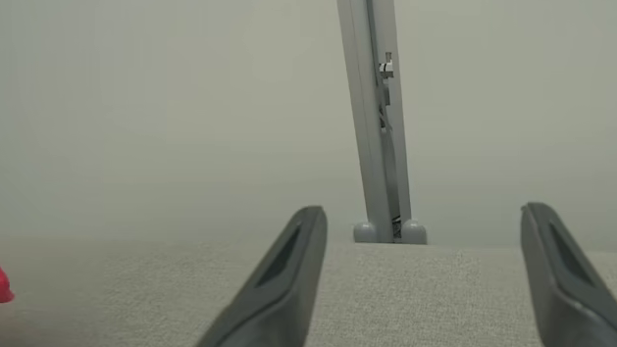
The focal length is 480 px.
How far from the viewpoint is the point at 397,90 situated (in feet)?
2.206

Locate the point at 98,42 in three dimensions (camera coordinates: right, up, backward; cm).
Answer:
(-31.5, 20.1, -82.8)

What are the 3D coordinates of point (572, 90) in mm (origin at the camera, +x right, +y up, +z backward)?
(333, 108, -567)

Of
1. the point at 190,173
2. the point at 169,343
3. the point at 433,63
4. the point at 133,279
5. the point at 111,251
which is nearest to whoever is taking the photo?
the point at 169,343

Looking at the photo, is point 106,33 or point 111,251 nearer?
point 111,251

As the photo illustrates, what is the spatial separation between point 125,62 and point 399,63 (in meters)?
0.433

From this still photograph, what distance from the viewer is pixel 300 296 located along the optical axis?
86 millimetres

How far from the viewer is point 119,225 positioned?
981 mm

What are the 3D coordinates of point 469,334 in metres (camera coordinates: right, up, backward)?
(0.105, -0.108, -0.308)

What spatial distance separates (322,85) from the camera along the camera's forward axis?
704 millimetres

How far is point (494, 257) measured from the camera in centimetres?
41.3

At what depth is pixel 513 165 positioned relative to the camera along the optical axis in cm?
63.9

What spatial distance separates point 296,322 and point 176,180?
826mm

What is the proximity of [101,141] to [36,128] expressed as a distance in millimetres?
134

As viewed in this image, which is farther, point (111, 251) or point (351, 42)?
point (351, 42)

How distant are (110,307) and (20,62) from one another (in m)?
0.645

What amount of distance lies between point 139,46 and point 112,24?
0.051 metres

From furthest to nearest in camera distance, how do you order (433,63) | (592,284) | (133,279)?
(433,63), (133,279), (592,284)

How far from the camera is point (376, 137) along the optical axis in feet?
2.331

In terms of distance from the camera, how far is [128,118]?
86.7 centimetres

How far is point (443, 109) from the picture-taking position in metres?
0.653

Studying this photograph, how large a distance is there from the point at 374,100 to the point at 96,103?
18.51 inches

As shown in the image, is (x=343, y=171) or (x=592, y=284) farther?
(x=343, y=171)
